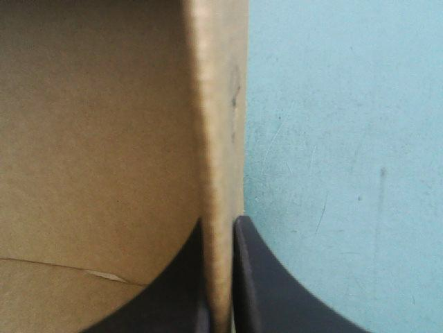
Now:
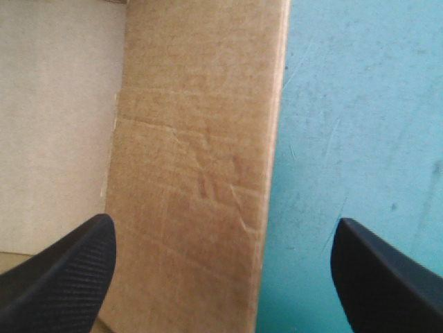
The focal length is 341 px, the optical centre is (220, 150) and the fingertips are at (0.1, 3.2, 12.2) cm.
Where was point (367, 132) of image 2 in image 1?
[334, 152]
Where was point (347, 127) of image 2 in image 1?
[321, 150]
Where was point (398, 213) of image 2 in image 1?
[363, 203]
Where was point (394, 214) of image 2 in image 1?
[360, 203]
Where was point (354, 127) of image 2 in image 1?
[325, 150]
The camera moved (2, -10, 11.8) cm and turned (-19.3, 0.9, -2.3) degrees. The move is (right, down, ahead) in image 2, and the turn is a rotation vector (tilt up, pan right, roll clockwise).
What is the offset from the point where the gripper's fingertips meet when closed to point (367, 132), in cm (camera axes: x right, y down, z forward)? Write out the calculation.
In image 1: (334, 152)
Lens distortion: small
With the camera's turn undone = (334, 152) rotated by (19.3, -0.9, 2.3) degrees = (336, 38)
Parallax in y = 38 - 132 = -94 px
Pixels from centre = 38 - 150 = -112 px
Depth = (focal length · move down - pixels from centre · move ahead) / parallax = (341 · (-10) - (-112) · 11.8) / (-94) = (-3410 - (-1321.6)) / (-94) = -2088.4 / (-94) = 22.2 cm
Right of the camera = (x - centre x) · depth / focal length = (367 - 220) · 22.2 / 341 = 9.6 cm
Down from the camera = (y - centre y) · depth / focal length = (132 - 150) · 22.2 / 341 = -1.2 cm
Offset = (right, down, depth) - fingertips = (9.6, -1.2, 22.2) - (0.1, 3.2, 12.2) = (9.5, -4.4, 10.0) cm
Would the fingertips close on that exact spot? no
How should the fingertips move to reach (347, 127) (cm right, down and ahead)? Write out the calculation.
In image 1: (321, 150)
Lens distortion: small
With the camera's turn undone = (321, 150) rotated by (19.3, -0.9, 2.3) degrees = (323, 35)
Parallax in y = 35 - 127 = -92 px
Pixels from centre = 35 - 150 = -115 px
Depth = (focal length · move down - pixels from centre · move ahead) / parallax = (341 · (-10) - (-115) · 11.8) / (-92) = (-3410 - (-1357)) / (-92) = -2053 / (-92) = 22.3 cm
Right of the camera = (x - centre x) · depth / focal length = (347 - 220) · 22.3 / 341 = 8.3 cm
Down from the camera = (y - centre y) · depth / focal length = (127 - 150) · 22.3 / 341 = -1.5 cm
Offset = (right, down, depth) - fingertips = (8.3, -1.5, 22.3) - (0.1, 3.2, 12.2) = (8.2, -4.7, 10.1) cm
Would the fingertips close on that exact spot? no
